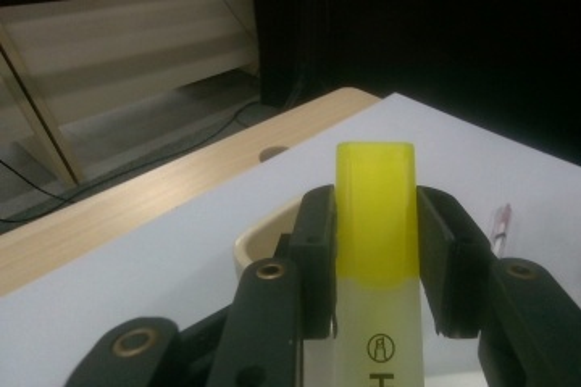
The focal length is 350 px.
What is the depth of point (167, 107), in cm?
187.1
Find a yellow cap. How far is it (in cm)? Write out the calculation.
Position in the image: (376, 173)
Edges: (375, 143), (378, 285)
Size in the image = sqrt((378 - 375)**2 + (285 - 143)**2) = 142 px
Actual size ~ 3.5 cm
Distance from the camera = focal length * actual size / size in the image = 350 * 3.5 / 142 = 8.6 cm
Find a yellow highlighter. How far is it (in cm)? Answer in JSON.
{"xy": [378, 342], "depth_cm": 8.2}
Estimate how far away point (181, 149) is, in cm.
160.1
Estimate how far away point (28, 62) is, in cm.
107.9
